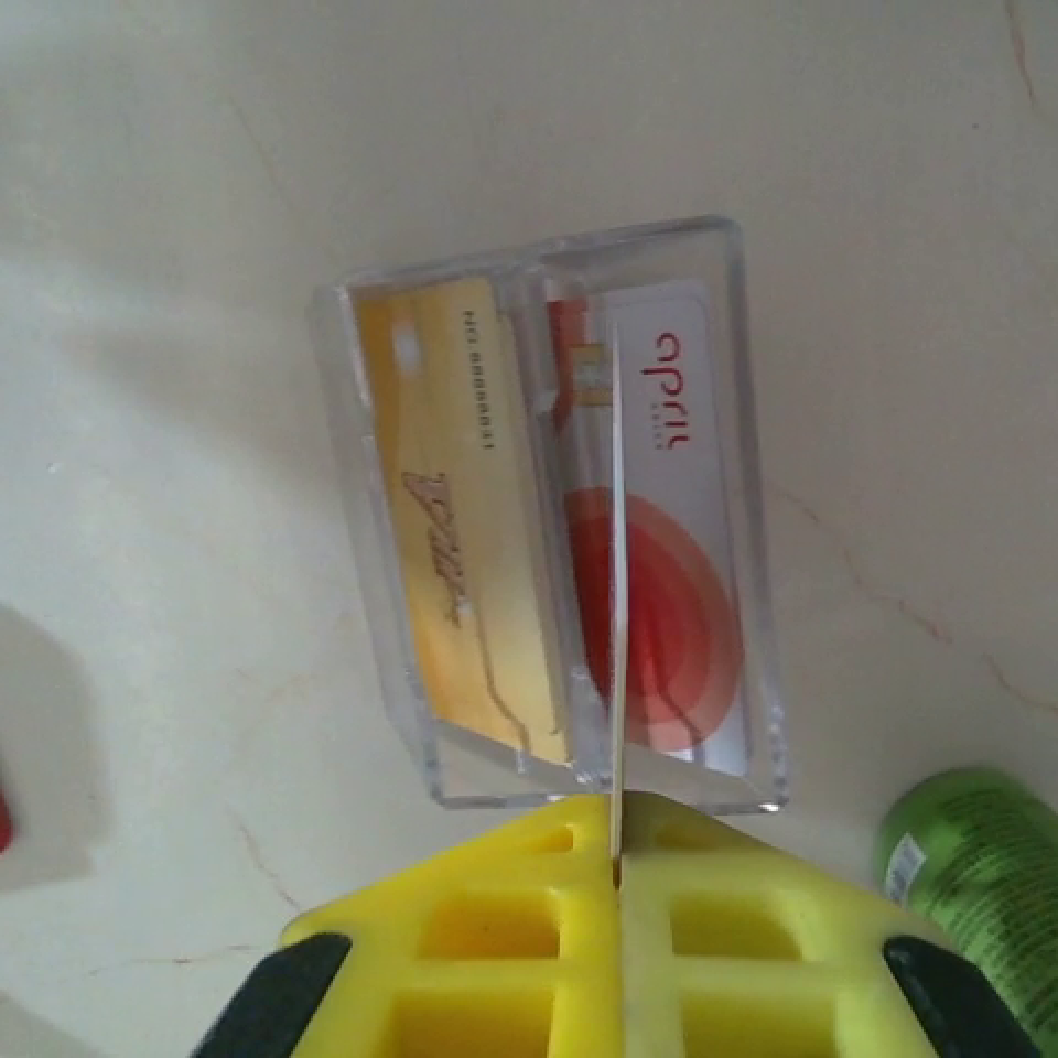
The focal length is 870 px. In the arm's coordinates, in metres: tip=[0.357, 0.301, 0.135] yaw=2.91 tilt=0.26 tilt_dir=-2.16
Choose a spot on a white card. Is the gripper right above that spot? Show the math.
White card: pixel (684, 549)
Going straight down, the gripper lands at: (582, 633)
Offset right in the picture: about 0.018 m
Offset up in the picture: about 0.016 m
Picture right, in the arm's axes = (cos(yaw), sin(yaw)) = (cos(2.91), sin(2.91)) = (-0.973, 0.230)
Picture up, in the arm's axes = (-sin(yaw), cos(yaw)) = (-0.230, -0.973)
Move = offset right * picture right + offset up * picture up = 0.018 * (-0.973, 0.230) + 0.016 * (-0.230, -0.973) = (-0.021, -0.011) m
New position = tip + move = (0.357, 0.301) + (-0.021, -0.011) = (0.336, 0.290) m
Distance to move = sqrt((-0.021)^2 + (-0.011)^2) = 0.024 m
Lined up (within 0.02 m)? 0.024 >= 0.02, so no
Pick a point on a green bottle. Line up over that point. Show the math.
Green bottle: pixel (1050, 926)
Going straight down, the gripper lands at: (582, 633)
Offset right in the picture: about 0.093 m
Offset up in the picture: about -0.062 m
Picture right, in the arm's axes = (cos(yaw), sin(yaw)) = (cos(2.91), sin(2.91)) = (-0.973, 0.230)
Picture up, in the arm's axes = (-sin(yaw), cos(yaw)) = (-0.230, -0.973)
Move = offset right * picture right + offset up * picture up = 0.093 * (-0.973, 0.230) + (-0.062) * (-0.230, -0.973) = (-0.076, 0.082) m
New position = tip + move = (0.357, 0.301) + (-0.076, 0.082) = (0.281, 0.383) m
Distance to move = sqrt((-0.076)^2 + 0.082^2) = 0.112 m
Already lined up (within 0.02 m)? 0.112 >= 0.02, so no
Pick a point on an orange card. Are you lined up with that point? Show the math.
Orange card: pixel (444, 508)
Going straight down, the gripper lands at: (582, 633)
Offset right in the picture: about -0.026 m
Offset up in the picture: about 0.020 m
Picture right, in the arm's axes = (cos(yaw), sin(yaw)) = (cos(2.91), sin(2.91)) = (-0.973, 0.230)
Picture up, in the arm's axes = (-sin(yaw), cos(yaw)) = (-0.230, -0.973)
Move = offset right * picture right + offset up * picture up = -0.026 * (-0.973, 0.230) + 0.020 * (-0.230, -0.973) = (0.021, -0.025) m
New position = tip + move = (0.357, 0.301) + (0.021, -0.025) = (0.378, 0.276) m
Distance to move = sqrt(0.021^2 + (-0.025)^2) = 0.033 m
Lined up (within 0.02 m)? 0.033 >= 0.02, so no
